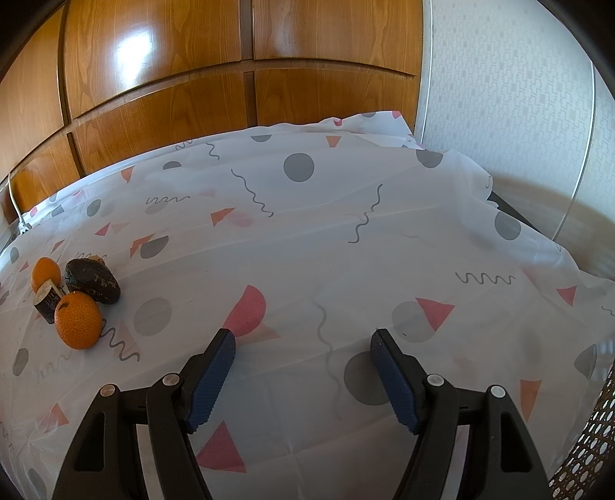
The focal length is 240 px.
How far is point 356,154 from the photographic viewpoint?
0.677 feet

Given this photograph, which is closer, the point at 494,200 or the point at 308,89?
the point at 494,200

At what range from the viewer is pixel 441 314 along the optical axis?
0.127m

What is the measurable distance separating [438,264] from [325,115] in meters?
0.387

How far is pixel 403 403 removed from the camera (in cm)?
6.8

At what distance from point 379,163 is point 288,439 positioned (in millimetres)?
228

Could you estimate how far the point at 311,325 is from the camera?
12.6 centimetres

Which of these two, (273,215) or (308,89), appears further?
(308,89)

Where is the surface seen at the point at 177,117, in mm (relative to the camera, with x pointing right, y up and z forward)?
(-224, 273, 319)

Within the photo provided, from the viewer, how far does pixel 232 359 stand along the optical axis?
0.340ft

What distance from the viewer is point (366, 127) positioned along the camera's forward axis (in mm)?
332

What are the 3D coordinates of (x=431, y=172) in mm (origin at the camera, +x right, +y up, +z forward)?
(128, 94, 194)

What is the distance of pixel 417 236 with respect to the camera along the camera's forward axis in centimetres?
17.9

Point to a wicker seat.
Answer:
[592,454]

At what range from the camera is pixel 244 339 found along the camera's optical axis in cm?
11.9

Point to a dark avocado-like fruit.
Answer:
(92, 280)

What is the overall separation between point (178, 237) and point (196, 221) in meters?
0.026

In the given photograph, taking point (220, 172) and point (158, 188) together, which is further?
point (158, 188)

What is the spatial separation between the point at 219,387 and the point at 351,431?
0.060m
